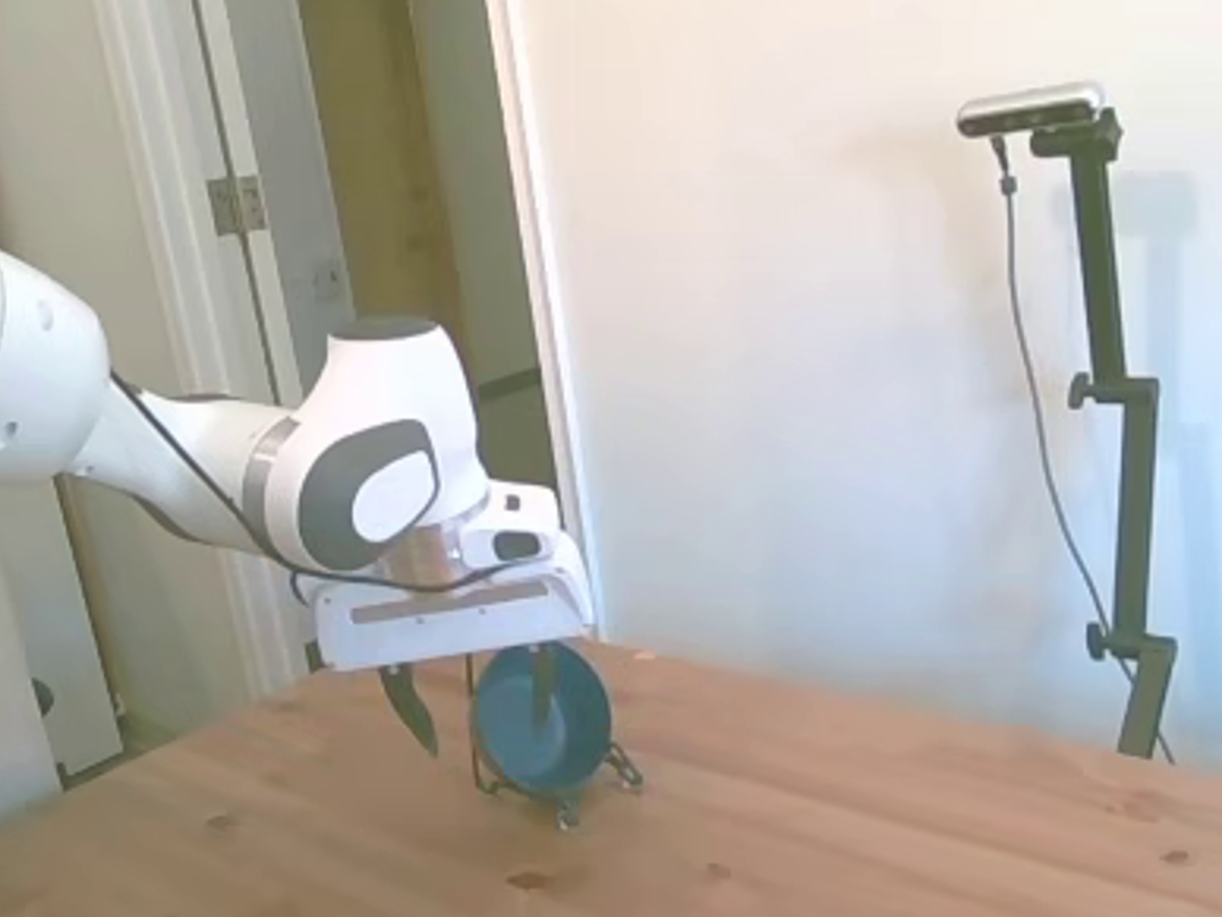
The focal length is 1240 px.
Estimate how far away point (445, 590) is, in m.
0.856
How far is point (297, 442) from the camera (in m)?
0.728
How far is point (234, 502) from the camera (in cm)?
74.0
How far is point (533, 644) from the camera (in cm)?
90.5
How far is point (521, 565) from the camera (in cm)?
85.4
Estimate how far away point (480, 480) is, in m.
0.839
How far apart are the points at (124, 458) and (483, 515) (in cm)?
23.0
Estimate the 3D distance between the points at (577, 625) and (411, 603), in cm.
11.9
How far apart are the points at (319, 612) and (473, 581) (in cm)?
11.3
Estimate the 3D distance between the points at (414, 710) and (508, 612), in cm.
11.6
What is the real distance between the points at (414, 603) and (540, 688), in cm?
11.9
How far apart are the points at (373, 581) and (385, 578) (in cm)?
0.9
